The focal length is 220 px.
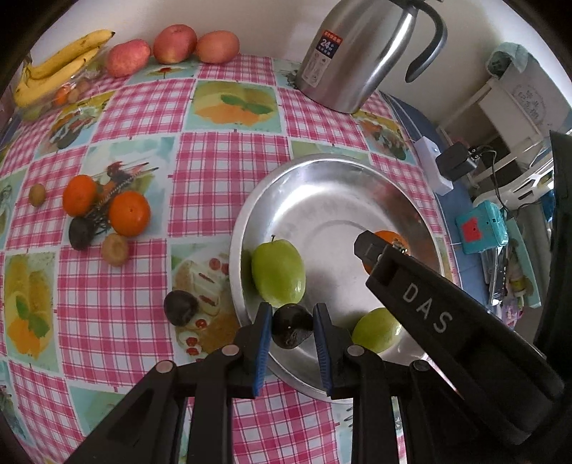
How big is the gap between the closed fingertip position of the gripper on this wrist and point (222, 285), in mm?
65

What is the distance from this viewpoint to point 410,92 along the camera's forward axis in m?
0.386

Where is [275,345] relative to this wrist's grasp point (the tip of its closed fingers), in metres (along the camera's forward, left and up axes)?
(0.019, 0.010, -0.034)

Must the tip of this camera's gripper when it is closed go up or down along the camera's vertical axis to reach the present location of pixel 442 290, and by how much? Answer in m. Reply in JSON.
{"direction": "up", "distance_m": 0.024}

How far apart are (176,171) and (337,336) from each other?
193 millimetres

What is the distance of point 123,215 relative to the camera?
0.420ft

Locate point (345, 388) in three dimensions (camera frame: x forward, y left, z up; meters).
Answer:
(0.063, -0.019, -0.047)

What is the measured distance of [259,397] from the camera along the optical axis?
14.7cm

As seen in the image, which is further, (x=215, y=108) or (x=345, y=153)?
(x=345, y=153)

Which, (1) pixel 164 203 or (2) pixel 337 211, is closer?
(1) pixel 164 203

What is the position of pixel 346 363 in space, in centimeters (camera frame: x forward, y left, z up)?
(7.2, -2.1, -4.2)

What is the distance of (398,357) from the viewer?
0.612 ft

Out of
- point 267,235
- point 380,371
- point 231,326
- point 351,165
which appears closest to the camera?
point 380,371

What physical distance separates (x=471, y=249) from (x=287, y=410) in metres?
0.375

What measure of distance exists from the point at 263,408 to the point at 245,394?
4.44 inches

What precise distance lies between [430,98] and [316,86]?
1.318ft

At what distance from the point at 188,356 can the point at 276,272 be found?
0.311ft

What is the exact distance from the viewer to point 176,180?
0.579 ft

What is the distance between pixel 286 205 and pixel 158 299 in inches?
5.41

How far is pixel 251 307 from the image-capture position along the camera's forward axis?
143 millimetres

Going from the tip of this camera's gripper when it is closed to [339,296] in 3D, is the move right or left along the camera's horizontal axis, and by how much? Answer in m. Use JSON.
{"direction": "right", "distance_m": 0.046}

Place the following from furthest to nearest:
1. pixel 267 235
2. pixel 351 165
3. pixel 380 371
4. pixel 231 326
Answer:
pixel 351 165 → pixel 267 235 → pixel 231 326 → pixel 380 371

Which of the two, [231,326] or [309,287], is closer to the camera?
[231,326]

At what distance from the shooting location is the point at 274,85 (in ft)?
0.867

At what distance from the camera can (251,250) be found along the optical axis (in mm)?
163

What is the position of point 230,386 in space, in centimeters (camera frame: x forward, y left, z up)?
(6.2, 2.0, -4.6)

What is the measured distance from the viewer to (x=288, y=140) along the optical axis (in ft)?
0.762
